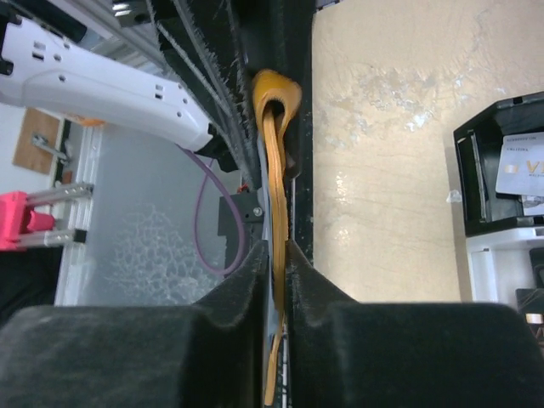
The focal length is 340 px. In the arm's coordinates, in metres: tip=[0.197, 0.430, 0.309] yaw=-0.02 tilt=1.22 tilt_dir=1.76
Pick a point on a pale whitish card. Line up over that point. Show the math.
Pale whitish card: pixel (520, 176)
Where the gripper would land: (401, 279)
Error right in the image ≈ 0.133 m
Error up in the image ≈ 0.100 m
Image right, in the arm's axes = (cos(yaw), sin(yaw)) = (cos(-0.02), sin(-0.02)) = (1.000, -0.020)
Image up, in the arm's axes = (-sin(yaw), cos(yaw)) = (0.020, 1.000)
Move = error right × image right + error up × image up = 0.133 × (1.000, -0.020) + 0.100 × (0.020, 1.000) = (0.135, 0.097) m
Goal = tip + move = (0.197, 0.430) + (0.135, 0.097) = (0.332, 0.527) m
Length of the move = √(0.135² + 0.097²) = 0.166 m
Lined up before moving (within 0.02 m)? 0.166 ≥ 0.02, so no
